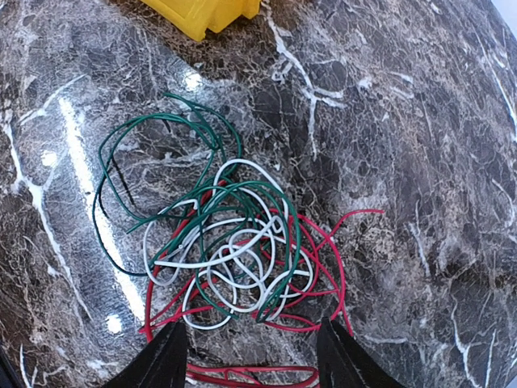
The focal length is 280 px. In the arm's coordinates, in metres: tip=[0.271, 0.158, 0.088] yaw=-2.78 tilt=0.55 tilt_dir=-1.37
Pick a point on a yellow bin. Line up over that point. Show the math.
Yellow bin: pixel (192, 16)
Going straight down, the gripper lands at: (240, 288)
Error right in the picture ≈ -0.033 m
Error up in the picture ≈ 0.168 m
Picture right, in the arm's axes = (cos(yaw), sin(yaw)) = (cos(-2.78), sin(-2.78)) = (-0.935, -0.354)
Picture up, in the arm's axes = (-sin(yaw), cos(yaw)) = (0.354, -0.935)
Move = error right * picture right + error up * picture up = -0.033 * (-0.935, -0.354) + 0.168 * (0.354, -0.935) = (0.090, -0.145) m
Goal = tip + move = (0.271, 0.158) + (0.090, -0.145) = (0.361, 0.013) m
Distance to move = sqrt(0.090^2 + (-0.145)^2) = 0.171 m
Lined up to begin with (within 0.02 m)? 0.171 >= 0.02, so no
